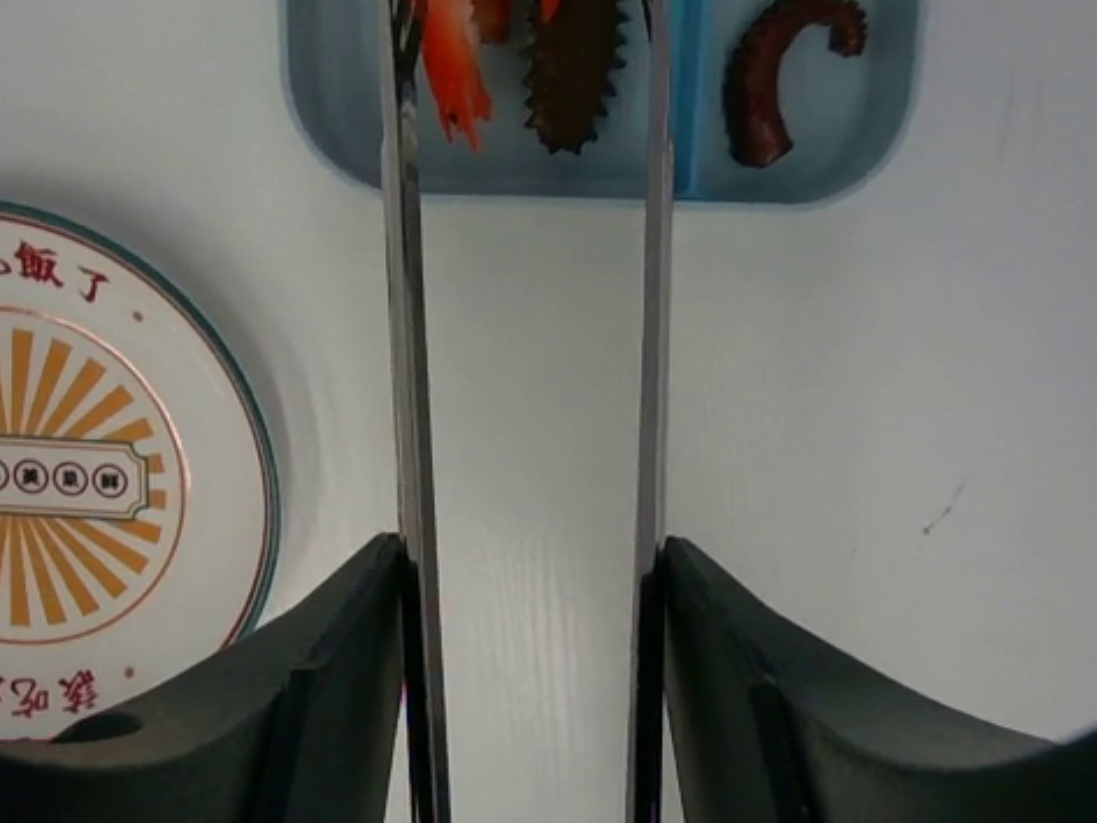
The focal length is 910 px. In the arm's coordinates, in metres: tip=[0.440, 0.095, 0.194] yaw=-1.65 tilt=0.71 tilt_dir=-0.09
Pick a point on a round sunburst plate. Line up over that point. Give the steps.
Round sunburst plate: pixel (80, 545)
Spot straight below the gripper: (529, 412)
Gap right in the picture ≈ -0.164 m
Gap up in the picture ≈ -0.046 m
Picture right, in the arm's axes = (cos(yaw), sin(yaw)) = (cos(-1.65), sin(-1.65)) = (-0.079, -0.997)
Picture up, in the arm's axes = (-sin(yaw), cos(yaw)) = (0.997, -0.079)
Move = gap right × picture right + gap up × picture up = -0.164 × (-0.079, -0.997) + (-0.046) × (0.997, -0.079) = (-0.033, 0.167) m
Goal = tip + move = (0.440, 0.095) + (-0.033, 0.167) = (0.407, 0.262) m
Distance to move = √((-0.033)² + 0.167²) = 0.170 m
Lined up before moving (within 0.02 m)? 0.170 ≥ 0.02, so no
